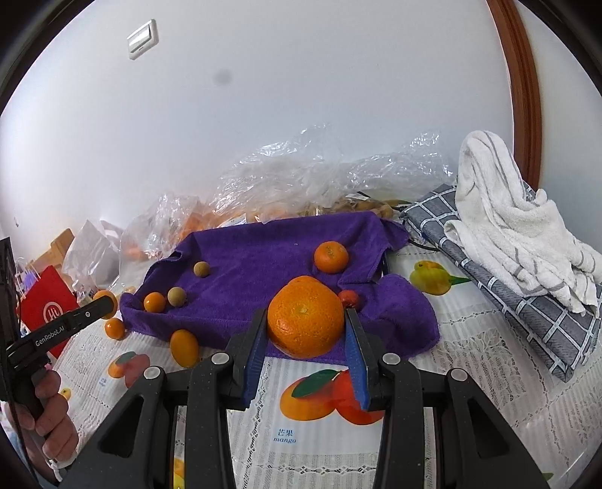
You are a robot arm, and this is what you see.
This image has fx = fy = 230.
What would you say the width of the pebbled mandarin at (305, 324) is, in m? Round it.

About 0.04 meters across.

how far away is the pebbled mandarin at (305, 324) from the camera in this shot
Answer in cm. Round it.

About 10 centimeters.

